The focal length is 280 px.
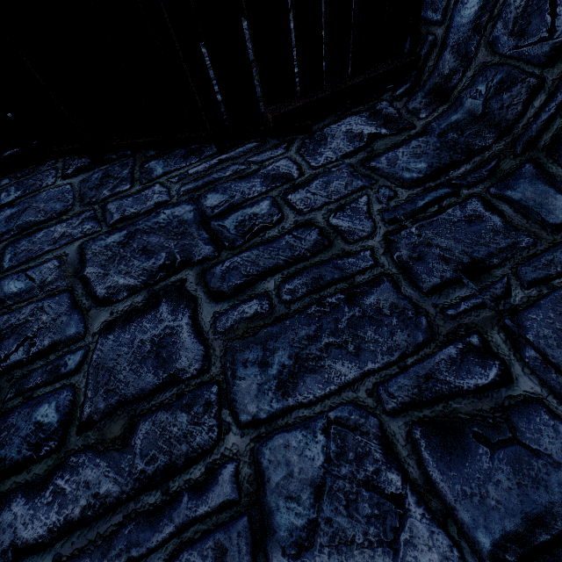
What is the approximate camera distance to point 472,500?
1.22m

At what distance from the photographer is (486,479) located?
4.08 ft

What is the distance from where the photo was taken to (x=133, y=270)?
7.29 feet

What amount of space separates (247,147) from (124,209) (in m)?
1.34

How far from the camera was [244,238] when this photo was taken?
7.29 feet

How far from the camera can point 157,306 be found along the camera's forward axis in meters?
2.01

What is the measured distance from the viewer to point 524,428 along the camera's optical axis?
1316mm

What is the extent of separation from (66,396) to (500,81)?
383cm

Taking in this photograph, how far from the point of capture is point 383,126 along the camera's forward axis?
2.71 meters

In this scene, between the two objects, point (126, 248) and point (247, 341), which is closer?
point (247, 341)

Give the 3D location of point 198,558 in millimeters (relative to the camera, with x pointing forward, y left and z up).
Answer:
(1256, 371, -1238)

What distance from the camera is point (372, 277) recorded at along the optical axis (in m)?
1.86

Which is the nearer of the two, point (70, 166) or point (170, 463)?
point (170, 463)

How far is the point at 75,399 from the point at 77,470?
0.40 meters

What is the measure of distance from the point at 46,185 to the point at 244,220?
2.45 meters

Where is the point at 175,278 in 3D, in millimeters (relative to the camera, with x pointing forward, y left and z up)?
(2115, 797, 17)

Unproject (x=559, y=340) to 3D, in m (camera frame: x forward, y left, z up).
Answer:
(1.49, -1.48, -0.31)

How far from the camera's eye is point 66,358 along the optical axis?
6.23 ft

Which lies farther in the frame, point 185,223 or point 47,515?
point 185,223

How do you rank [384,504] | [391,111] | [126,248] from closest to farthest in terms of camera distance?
[384,504] < [126,248] < [391,111]

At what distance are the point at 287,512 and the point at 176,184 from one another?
267 centimetres

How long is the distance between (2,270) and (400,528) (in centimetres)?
342

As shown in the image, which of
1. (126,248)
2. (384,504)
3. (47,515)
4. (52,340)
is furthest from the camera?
(126,248)
